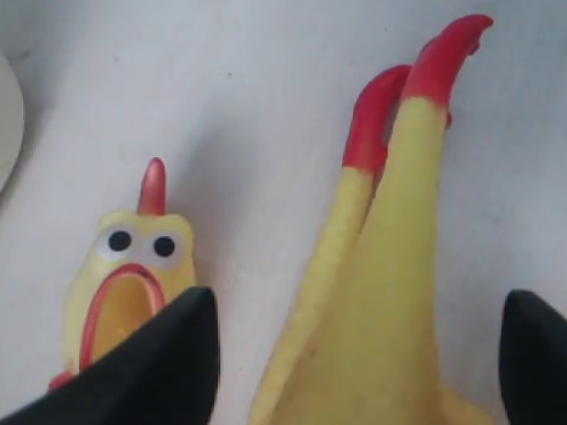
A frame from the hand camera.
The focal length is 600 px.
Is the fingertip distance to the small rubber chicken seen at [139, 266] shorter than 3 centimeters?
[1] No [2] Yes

1

